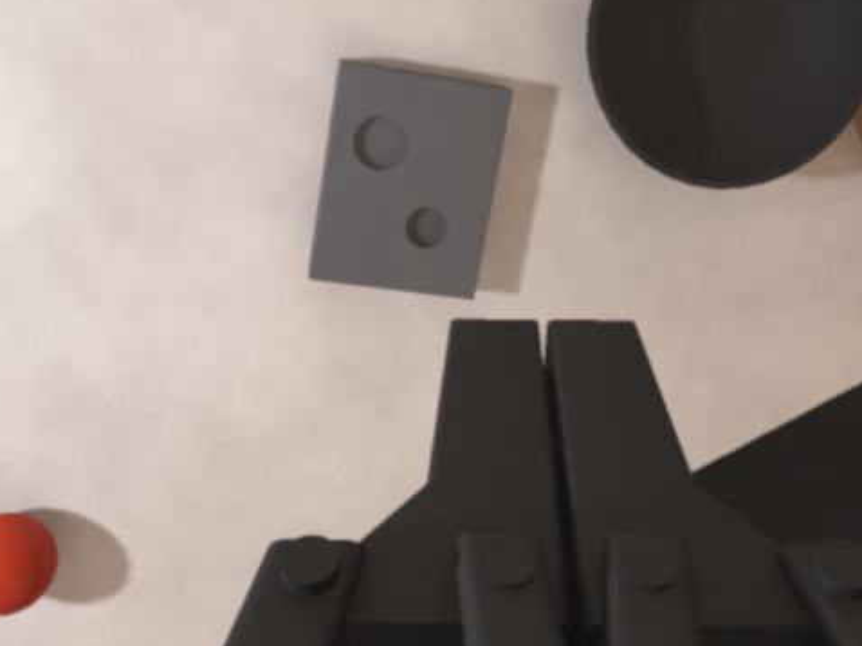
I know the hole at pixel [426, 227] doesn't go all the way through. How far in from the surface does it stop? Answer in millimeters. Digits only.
5
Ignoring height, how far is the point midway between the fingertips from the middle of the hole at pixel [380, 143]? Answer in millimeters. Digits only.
21
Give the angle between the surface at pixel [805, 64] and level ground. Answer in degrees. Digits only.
44
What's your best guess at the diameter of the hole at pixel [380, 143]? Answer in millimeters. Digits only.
23
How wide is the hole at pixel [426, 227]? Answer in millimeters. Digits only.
18
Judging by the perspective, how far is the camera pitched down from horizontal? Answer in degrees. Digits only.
69
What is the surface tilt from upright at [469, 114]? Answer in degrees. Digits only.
90
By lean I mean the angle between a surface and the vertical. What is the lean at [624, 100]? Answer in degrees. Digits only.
42
